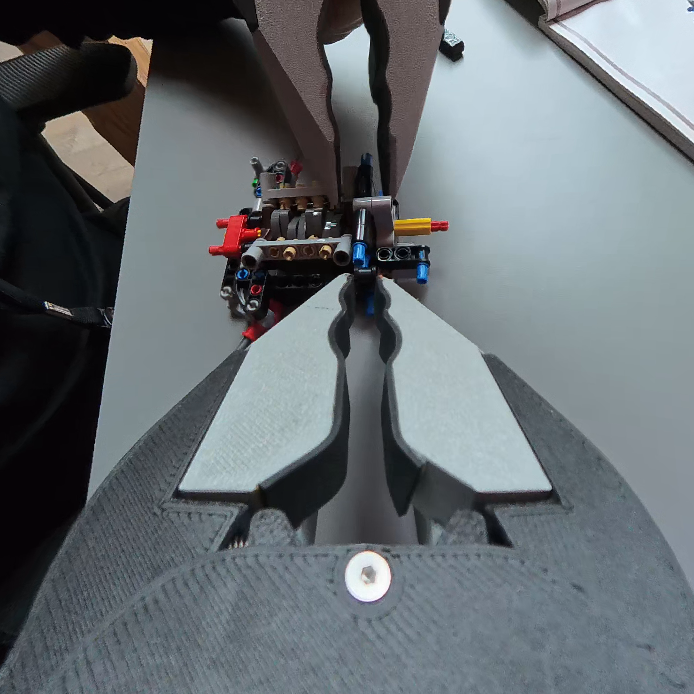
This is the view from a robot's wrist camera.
Range to the surface at (298, 155)?
About 0.224 m
How far off is the surface at (194, 295) from whoever took this picture?
About 0.208 m
What's the length of the vector from the surface at (298, 155) to the surface at (194, 295)?
About 0.105 m
Would the surface at (327, 390) be more than 0.2 m from the camera in this shot?
No
how far away is the surface at (679, 347) from the camera in this shot
About 0.140 m
Find the depth of the surface at (354, 252).
About 0.148 m
Between the surface at (354, 252) and the surface at (679, 347), what's the distance?
About 0.132 m
Tell me how far into the scene the surface at (399, 458) sits, measured from the camera.
About 0.073 m
